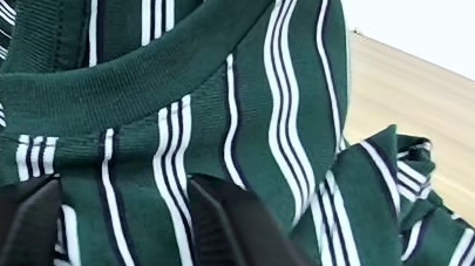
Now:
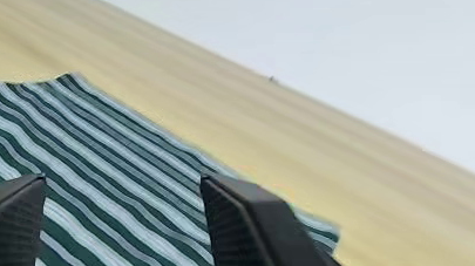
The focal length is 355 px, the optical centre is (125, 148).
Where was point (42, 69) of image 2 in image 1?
hidden
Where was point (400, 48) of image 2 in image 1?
out of view
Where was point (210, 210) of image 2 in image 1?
on the gripper
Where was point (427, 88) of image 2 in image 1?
out of view
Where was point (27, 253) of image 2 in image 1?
on the gripper
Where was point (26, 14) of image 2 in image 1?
out of view
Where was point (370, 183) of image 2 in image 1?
out of view
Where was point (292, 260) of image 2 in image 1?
on the gripper
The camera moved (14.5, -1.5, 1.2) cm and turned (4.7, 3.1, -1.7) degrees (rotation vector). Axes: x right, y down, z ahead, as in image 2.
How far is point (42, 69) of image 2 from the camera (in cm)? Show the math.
Match in image 1: hidden, so can't triangulate
Estimated depth ≈ 38.5 cm
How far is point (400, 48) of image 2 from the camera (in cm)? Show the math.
Match in image 1: out of view, so can't triangulate
Estimated depth ≈ 57.4 cm
